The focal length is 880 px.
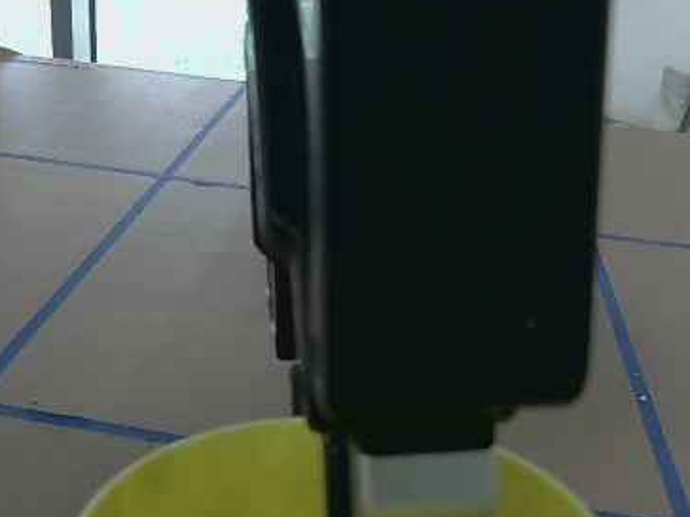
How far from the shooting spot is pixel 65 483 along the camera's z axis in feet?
1.43

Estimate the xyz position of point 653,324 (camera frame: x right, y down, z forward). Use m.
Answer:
(0.231, 0.051, 0.684)

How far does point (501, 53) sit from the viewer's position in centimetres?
8.9

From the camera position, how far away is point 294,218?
122mm

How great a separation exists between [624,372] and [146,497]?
0.52 metres

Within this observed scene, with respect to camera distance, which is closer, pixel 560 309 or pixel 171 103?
pixel 560 309

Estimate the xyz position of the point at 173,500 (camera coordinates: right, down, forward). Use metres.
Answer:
(-0.029, 0.041, 0.144)

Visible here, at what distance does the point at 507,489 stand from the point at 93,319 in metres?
0.49

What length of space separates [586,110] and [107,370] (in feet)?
1.59

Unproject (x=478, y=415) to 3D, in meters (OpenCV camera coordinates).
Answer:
(0.015, 0.018, 0.100)

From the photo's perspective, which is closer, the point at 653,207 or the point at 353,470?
the point at 353,470

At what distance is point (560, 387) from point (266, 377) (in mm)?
465

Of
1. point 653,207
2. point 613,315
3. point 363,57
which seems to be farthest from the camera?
point 653,207

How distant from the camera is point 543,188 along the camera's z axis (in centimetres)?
9.1

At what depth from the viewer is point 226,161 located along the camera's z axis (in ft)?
2.97

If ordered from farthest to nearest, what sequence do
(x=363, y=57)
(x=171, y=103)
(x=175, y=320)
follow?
(x=171, y=103) > (x=175, y=320) > (x=363, y=57)

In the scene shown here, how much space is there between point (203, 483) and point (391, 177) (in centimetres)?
8.0

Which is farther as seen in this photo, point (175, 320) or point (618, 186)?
point (618, 186)

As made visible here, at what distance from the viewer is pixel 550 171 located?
0.09m

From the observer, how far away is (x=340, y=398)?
0.308ft

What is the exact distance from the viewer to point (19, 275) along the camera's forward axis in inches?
24.90

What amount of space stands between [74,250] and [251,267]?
5.52 inches

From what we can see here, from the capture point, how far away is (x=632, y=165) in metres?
1.03
